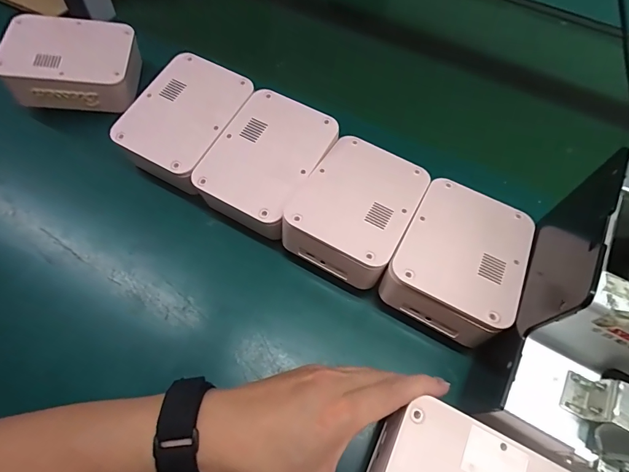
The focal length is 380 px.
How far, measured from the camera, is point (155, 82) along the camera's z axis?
38.7 centimetres

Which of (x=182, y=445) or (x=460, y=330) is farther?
(x=460, y=330)

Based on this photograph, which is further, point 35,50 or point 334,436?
point 35,50

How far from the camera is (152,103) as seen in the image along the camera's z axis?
0.381 meters

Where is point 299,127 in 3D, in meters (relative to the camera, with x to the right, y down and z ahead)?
(-0.015, -0.105, 0.365)

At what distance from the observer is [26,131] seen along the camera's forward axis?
42.7 centimetres

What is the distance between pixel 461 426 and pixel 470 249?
135 mm

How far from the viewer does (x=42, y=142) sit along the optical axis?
0.439 m

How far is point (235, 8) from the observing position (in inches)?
23.01

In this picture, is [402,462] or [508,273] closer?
[402,462]

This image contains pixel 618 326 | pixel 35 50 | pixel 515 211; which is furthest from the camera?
pixel 35 50

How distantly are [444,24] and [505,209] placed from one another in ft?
2.093

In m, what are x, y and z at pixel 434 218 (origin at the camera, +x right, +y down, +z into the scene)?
(0.104, -0.015, 0.328)

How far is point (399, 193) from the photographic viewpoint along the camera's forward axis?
342mm

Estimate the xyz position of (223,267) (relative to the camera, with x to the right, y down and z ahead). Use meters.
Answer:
(-0.087, 0.030, 0.363)

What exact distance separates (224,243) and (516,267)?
26.3cm

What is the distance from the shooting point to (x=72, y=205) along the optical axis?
15.15 inches

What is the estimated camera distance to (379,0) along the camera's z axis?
2.600 feet

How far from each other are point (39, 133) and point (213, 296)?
290mm

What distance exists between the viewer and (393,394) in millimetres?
249

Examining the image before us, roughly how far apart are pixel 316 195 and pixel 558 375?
0.221 meters

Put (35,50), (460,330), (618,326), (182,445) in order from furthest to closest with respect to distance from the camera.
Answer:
(35,50), (460,330), (182,445), (618,326)

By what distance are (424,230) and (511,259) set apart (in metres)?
0.074
